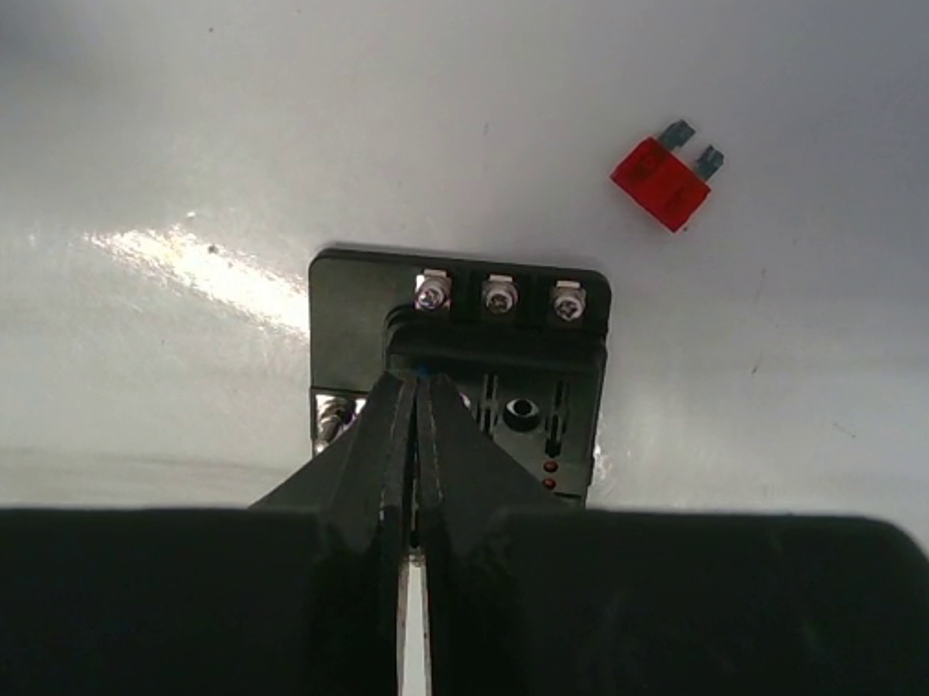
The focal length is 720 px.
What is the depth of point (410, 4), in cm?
15.0
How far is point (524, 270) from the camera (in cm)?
16.4
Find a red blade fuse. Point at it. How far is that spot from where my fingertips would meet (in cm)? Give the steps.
Where the fingertips would meet: pixel (401, 388), depth ≈ 14.9 cm
Red blade fuse: pixel (654, 177), depth ≈ 15.3 cm
Forward = object depth − fingertip depth = 15.3 − 14.9 = 0.4 cm
Right of the fingertips ≈ 5.4 cm
Down from the fingertips ≈ -4.4 cm
Straight-line distance = √(forward² + right² + down²) = √(0.4² + 5.4² + (-4.4)²) = 7.0 cm
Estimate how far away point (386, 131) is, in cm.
16.0
